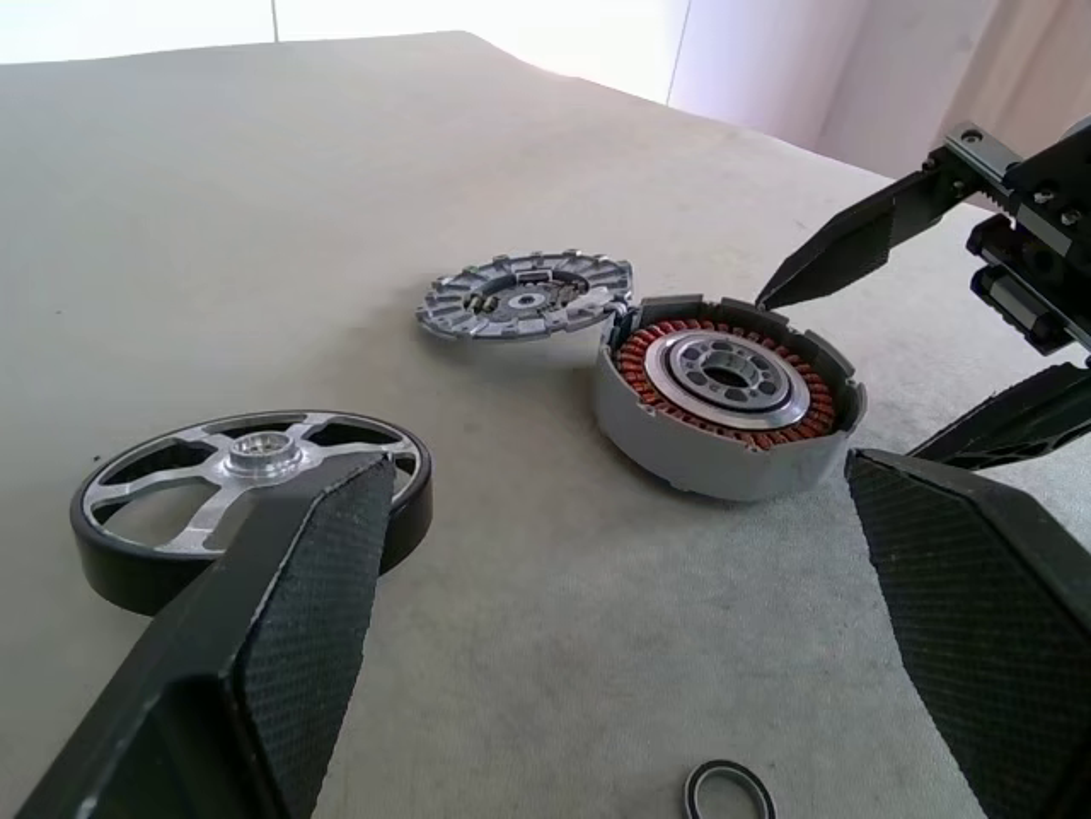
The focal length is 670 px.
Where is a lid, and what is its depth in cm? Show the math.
Pixel: (539, 294)
Opposite edges: (417, 307), (631, 287)
Apparent span = √((631 − 417)² + (307 − 287)²) = 215 px
Real span ≈ 8.8 cm
Distance = focal length × real span ÷ apparent span = 670 × 8.8 ÷ 215 = 27.4 cm
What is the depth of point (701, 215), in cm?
42.0
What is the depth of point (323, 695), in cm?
7.3
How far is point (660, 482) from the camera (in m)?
0.225
